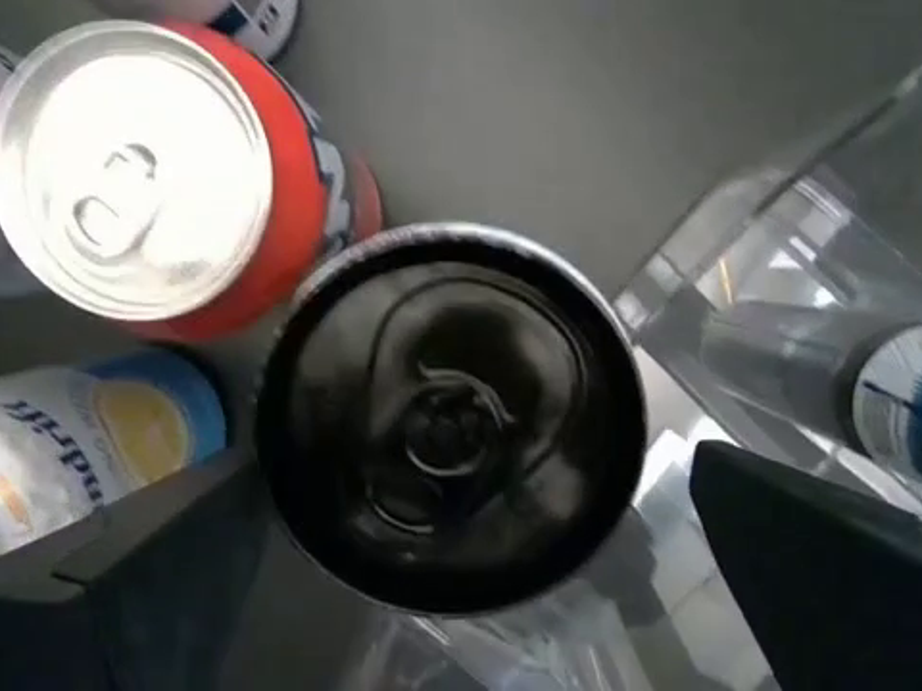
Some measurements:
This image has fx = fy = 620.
Q1. If this camera image were flipped horizontally twice, which side of the red can @ (177, 183) would the dark-topped can @ (452, 417) be on: right or left?
1. left 2. right
A1. 2

Q2. To put the dark-topped can @ (452, 417) on the opposite side of the red can @ (177, 183) in the camera's view, should it be moved right or left?
1. left 2. right
A2. 1

